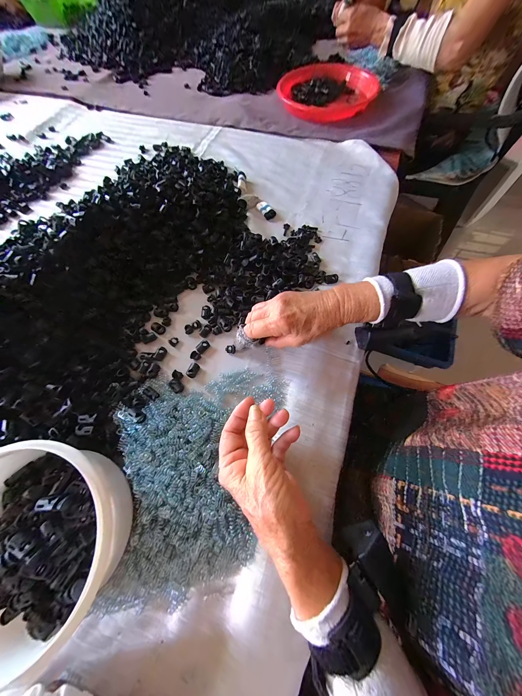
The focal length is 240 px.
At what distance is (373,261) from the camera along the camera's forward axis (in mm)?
385

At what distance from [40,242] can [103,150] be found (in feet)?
1.379

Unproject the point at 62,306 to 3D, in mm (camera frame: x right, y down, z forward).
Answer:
(-261, -55, 310)

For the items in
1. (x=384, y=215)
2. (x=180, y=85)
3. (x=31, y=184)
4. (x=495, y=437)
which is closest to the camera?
(x=495, y=437)

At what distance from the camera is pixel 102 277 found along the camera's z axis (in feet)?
1.126

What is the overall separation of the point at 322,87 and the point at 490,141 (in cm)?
40.1

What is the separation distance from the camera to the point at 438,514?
0.721ft

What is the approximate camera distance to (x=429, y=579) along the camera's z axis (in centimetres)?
20.4

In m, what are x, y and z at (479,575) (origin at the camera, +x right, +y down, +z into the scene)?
(0.163, 0.169, 0.175)

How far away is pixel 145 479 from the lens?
0.258m

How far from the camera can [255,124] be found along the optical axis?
55.5 centimetres

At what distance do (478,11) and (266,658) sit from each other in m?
0.892

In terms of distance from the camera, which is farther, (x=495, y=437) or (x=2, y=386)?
(x=2, y=386)

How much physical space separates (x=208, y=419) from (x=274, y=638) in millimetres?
208

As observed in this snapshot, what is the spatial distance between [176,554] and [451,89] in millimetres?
955

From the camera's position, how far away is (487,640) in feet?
0.513

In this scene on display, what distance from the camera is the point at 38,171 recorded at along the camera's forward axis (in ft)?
1.671

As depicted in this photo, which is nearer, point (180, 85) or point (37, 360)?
point (37, 360)

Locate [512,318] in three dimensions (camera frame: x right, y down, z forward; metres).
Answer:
(0.244, -0.029, 0.228)

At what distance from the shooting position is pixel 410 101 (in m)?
0.523

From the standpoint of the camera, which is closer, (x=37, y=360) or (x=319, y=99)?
(x=37, y=360)

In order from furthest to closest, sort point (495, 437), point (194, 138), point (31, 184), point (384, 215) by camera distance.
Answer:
point (194, 138)
point (31, 184)
point (384, 215)
point (495, 437)

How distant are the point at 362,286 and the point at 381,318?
4.4 centimetres
